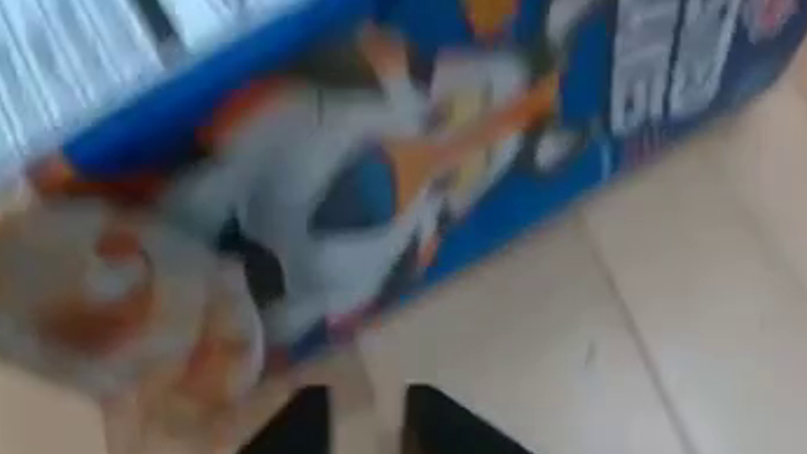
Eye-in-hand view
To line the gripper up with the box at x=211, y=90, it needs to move 1.8 cm left.
